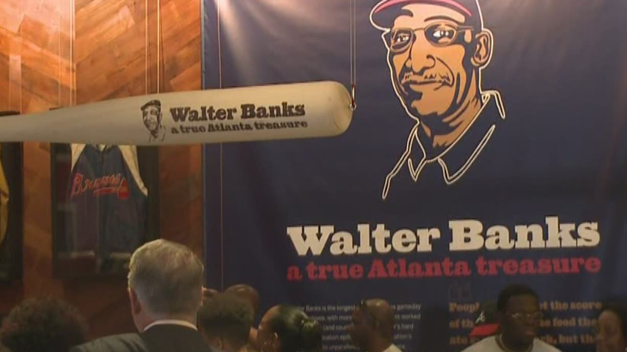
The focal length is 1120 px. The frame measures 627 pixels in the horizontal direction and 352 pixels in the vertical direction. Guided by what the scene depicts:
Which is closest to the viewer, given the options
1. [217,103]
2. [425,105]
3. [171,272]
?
[171,272]

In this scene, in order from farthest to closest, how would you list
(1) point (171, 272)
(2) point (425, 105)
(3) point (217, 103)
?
(2) point (425, 105), (3) point (217, 103), (1) point (171, 272)

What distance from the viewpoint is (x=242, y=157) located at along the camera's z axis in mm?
6407

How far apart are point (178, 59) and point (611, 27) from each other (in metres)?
2.52

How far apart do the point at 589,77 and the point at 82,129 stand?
2.56m

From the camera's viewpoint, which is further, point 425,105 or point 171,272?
point 425,105

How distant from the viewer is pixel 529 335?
5360mm

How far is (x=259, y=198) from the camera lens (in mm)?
6352

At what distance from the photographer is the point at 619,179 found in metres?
5.57

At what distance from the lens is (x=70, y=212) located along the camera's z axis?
6661mm

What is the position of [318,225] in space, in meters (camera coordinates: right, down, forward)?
(0.03, 0.28, 6.23)

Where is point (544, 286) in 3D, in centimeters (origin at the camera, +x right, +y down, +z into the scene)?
(119, 57, 572)

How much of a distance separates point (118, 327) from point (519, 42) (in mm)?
2872

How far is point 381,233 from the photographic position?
240 inches

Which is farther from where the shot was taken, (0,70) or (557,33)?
(0,70)

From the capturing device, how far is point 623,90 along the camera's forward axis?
5.60m

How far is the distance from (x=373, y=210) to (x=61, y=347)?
2.75 metres

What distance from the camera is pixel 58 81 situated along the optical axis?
692 cm

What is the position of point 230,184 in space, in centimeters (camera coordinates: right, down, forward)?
(-47, 5, 643)

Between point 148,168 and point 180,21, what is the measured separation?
2.93 feet

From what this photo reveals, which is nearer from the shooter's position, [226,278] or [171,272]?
[171,272]

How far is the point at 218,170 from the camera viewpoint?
646cm

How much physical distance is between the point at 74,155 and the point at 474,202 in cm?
241
